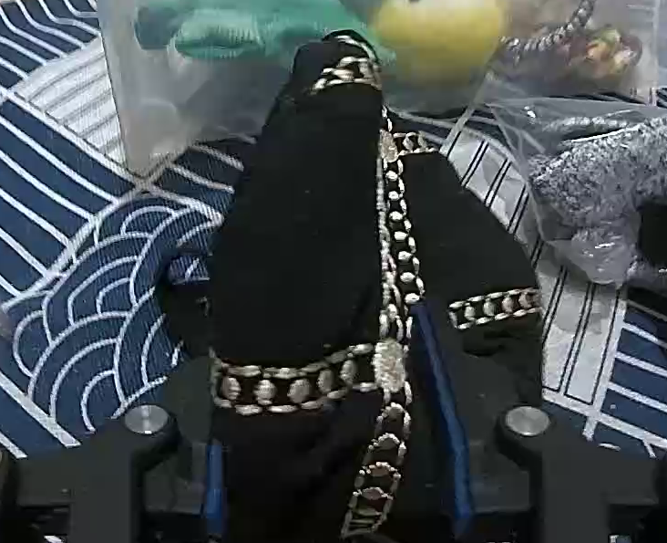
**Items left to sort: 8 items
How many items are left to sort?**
8 items

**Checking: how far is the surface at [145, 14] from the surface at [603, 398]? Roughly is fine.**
~154 mm

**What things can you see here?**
Black embroidered fabric item, clear container, plastic bag, patterned cloth, gripper jaws

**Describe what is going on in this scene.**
A gripper with two dark jaws is at a black fabric item trimmed with pale metallic embroidery. Behind it is a clear container with green and yellow things in it, and a clear plastic bag holding something grey and speckled sits to the right. Everything rests on a blue and white patterned cloth.

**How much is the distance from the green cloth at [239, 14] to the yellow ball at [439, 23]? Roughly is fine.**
~61 mm

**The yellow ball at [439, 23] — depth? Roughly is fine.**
~153 mm

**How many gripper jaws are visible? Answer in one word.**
Two

